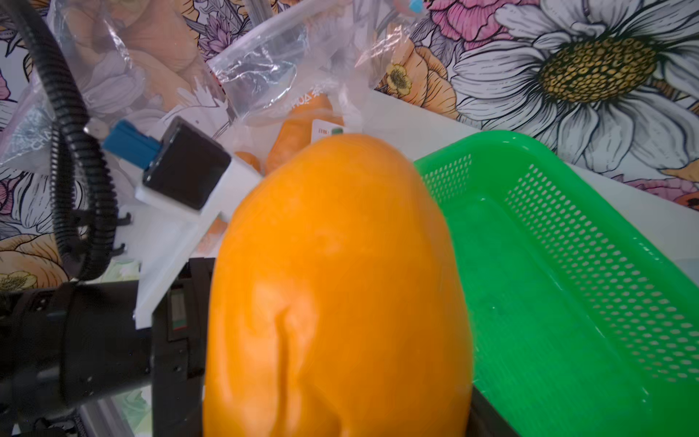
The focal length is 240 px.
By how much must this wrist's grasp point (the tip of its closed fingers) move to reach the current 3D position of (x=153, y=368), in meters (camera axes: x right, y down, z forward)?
(-0.089, 0.010, 0.019)

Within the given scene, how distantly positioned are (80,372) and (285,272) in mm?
132

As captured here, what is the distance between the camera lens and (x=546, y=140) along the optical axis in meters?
0.382

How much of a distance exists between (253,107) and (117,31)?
0.369 m

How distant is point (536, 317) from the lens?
0.305 metres

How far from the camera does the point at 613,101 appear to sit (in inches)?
11.83

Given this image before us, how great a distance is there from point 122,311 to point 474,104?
1.633 feet

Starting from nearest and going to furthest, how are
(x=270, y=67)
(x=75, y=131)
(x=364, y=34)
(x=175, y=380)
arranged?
(x=75, y=131) < (x=175, y=380) < (x=270, y=67) < (x=364, y=34)

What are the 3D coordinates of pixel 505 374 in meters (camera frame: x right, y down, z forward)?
(0.193, 0.161, 0.290)

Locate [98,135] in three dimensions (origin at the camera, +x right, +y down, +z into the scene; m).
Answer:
(-0.097, -0.035, 0.097)

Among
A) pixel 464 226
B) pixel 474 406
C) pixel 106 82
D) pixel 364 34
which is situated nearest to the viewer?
pixel 474 406

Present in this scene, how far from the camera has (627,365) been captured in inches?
10.58

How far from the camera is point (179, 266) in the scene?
0.389ft

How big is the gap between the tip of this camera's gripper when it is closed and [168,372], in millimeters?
88

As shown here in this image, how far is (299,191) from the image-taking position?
6.5cm

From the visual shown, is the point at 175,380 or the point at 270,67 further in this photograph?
the point at 270,67

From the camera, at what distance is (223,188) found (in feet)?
0.381

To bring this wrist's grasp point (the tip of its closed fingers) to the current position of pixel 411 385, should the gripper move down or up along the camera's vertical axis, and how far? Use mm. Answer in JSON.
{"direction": "up", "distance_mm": 16}

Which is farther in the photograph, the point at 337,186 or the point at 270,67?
the point at 270,67

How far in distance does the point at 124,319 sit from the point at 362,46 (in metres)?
0.323

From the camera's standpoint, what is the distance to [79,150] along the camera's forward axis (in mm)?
99

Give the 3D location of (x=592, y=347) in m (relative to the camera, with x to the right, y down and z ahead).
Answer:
(0.290, 0.128, 0.283)

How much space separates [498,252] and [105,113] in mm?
703

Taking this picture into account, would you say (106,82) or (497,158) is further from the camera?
(106,82)

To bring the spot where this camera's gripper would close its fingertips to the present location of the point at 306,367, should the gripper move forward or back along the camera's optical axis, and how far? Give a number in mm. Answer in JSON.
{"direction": "back", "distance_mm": 42}

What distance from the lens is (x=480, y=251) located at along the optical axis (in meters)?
0.349

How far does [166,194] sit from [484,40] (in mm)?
425
